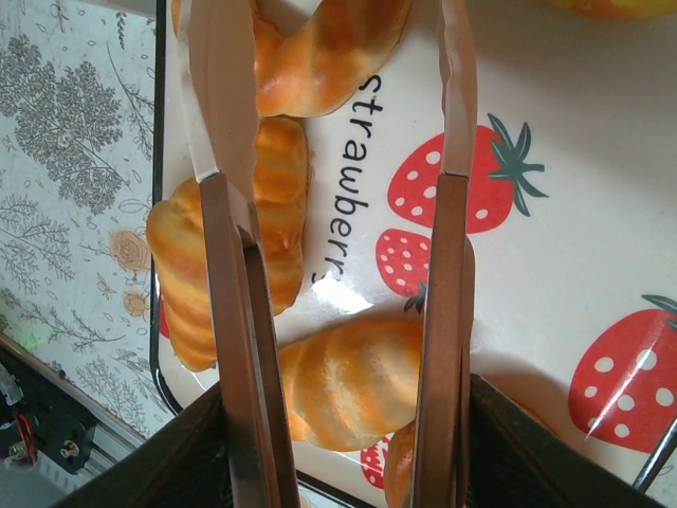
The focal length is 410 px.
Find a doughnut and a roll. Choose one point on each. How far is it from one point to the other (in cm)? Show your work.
Doughnut: pixel (328, 53), depth: about 15.7 cm
Roll: pixel (354, 386), depth: about 18.7 cm
Offset across the image: about 13.7 cm
Depth offset = 18.7 - 15.7 = 3.0 cm
Straight-line distance = sqrt(offset across the image^2 + depth offset^2) = sqrt(13.7^2 + 3.0^2) = 14.0 cm
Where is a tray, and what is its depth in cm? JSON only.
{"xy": [592, 212], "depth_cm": 16.3}
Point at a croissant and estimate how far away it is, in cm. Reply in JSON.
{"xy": [285, 159], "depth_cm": 18.2}
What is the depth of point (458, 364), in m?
0.078
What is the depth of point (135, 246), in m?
0.262
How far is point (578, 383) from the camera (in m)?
0.185
